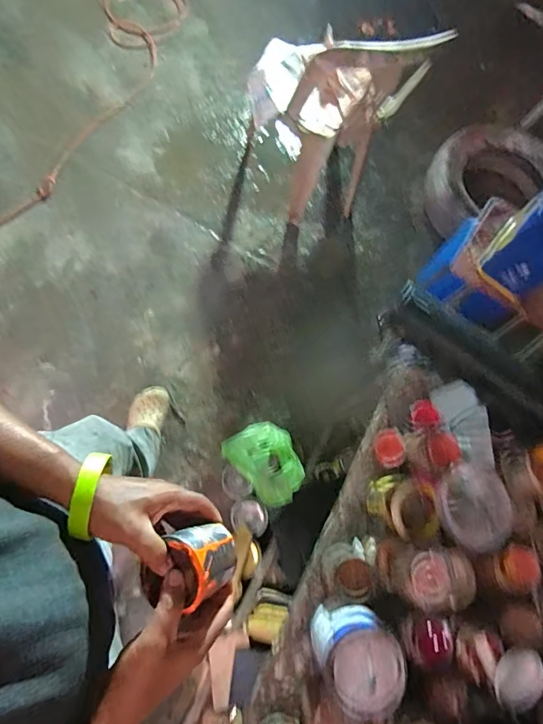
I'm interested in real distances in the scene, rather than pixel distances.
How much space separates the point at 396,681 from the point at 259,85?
4.910 ft

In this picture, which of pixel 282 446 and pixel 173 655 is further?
pixel 282 446

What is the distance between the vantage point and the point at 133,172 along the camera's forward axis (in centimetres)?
175.9

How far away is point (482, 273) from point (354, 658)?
2.235ft

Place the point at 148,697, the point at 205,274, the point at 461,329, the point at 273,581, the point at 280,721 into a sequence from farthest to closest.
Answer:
the point at 205,274, the point at 273,581, the point at 461,329, the point at 280,721, the point at 148,697

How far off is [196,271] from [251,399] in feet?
1.77

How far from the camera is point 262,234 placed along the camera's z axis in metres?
1.68

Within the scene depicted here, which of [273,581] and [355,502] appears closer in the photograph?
[355,502]

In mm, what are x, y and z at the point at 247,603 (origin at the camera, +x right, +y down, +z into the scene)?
(-64, 647, 1167)

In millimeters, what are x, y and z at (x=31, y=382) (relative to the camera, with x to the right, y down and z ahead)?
(-791, 67, 1440)

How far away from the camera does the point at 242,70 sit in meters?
1.84

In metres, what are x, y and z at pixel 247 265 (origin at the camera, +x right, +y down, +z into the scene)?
(-0.093, -0.373, 1.684)

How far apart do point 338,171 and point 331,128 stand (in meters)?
0.41

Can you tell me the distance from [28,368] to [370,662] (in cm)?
134.8

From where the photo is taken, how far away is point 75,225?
1582mm

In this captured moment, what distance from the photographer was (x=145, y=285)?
157.5cm

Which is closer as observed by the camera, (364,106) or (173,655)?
(173,655)

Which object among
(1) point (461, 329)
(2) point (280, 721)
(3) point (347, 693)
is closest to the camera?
(3) point (347, 693)

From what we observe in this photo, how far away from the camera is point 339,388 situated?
1.43m

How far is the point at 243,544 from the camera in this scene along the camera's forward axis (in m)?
1.25

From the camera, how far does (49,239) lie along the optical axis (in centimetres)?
154.2

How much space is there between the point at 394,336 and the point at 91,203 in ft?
4.01

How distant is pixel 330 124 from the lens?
4.647 ft
